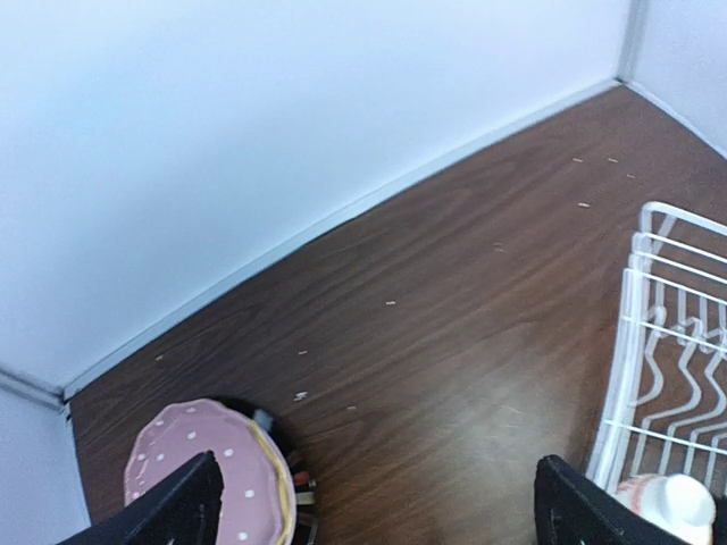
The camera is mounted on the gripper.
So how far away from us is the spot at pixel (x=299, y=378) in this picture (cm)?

39.8

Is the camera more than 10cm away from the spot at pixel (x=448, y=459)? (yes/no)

yes

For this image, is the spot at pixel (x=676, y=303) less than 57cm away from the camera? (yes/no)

yes

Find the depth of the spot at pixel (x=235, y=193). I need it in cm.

41.6

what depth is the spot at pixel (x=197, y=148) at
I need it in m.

0.351

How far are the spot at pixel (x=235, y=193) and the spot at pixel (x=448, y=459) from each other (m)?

0.364

